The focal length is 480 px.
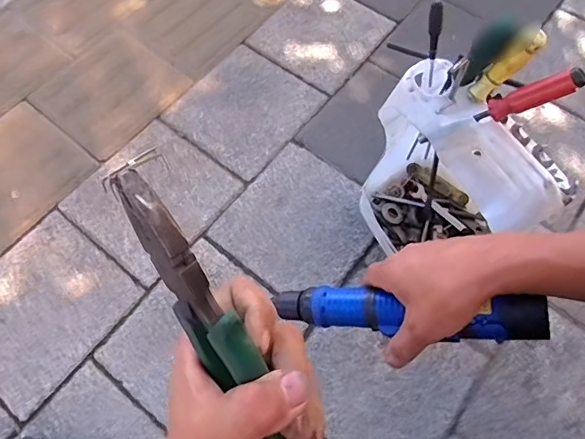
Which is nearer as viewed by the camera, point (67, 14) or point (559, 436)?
point (559, 436)

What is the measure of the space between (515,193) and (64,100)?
2.884ft

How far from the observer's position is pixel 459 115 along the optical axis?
1.747 feet

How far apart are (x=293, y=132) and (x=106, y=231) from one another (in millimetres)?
382

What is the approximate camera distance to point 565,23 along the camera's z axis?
3.193 ft

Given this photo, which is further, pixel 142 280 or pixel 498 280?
pixel 142 280

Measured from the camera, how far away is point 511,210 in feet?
1.684

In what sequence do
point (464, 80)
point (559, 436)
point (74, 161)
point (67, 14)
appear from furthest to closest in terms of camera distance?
point (67, 14) → point (74, 161) → point (559, 436) → point (464, 80)

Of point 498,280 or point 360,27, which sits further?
point 360,27

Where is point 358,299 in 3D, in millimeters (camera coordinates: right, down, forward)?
(67, 79, 488)

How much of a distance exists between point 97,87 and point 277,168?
1.404 feet

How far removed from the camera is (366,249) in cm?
82.0

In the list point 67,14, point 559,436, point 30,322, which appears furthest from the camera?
point 67,14

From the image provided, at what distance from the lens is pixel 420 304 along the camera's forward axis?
1.358 feet

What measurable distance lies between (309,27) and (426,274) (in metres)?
0.786

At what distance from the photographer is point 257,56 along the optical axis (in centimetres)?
99.8

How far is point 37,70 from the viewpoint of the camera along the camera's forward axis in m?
1.011

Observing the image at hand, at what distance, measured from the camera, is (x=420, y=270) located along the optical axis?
41.6cm

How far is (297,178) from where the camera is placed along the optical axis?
0.883 metres

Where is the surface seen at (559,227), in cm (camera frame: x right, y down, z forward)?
(46.7, 1.3, 81.7)

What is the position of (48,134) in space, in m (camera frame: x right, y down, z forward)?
(-0.475, -0.168, 0.951)

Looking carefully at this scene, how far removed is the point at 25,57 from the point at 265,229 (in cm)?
65.9

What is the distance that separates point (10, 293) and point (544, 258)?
0.816 metres
